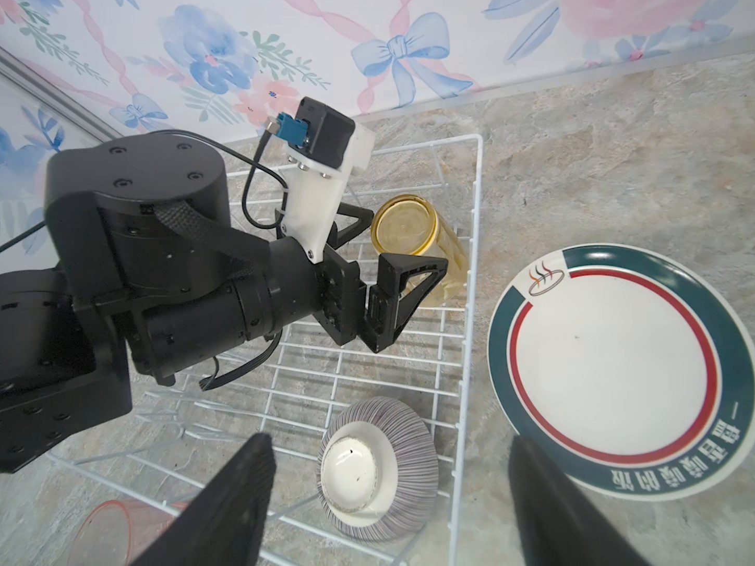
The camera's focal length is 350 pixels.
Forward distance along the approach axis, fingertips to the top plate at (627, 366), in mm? Approx. 147 millimetres
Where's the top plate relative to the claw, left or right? Right
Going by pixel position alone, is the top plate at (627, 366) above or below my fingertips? Above
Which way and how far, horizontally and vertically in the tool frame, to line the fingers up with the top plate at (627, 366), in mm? Right 191 millimetres; down 114 millimetres
